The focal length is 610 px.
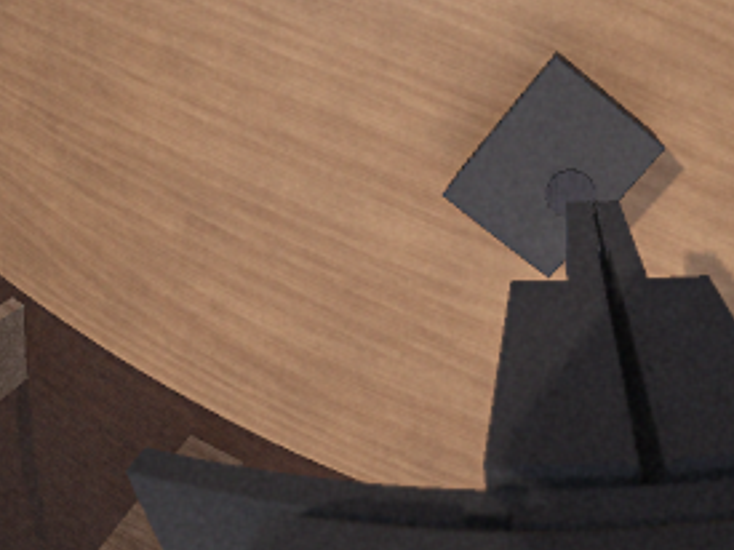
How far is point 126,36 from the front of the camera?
1.146 feet

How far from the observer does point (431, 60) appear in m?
0.297

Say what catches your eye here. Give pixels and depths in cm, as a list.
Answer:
- coin [567, 190]: 25.8 cm

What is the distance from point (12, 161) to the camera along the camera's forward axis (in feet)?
1.387

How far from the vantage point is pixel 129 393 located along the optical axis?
1.713 m

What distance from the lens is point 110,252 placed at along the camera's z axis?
0.417 meters

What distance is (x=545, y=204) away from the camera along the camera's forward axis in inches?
10.45

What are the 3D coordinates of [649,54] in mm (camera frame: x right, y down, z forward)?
(136, -107, 261)

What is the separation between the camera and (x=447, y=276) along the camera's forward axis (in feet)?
1.123

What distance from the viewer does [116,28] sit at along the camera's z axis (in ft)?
1.148
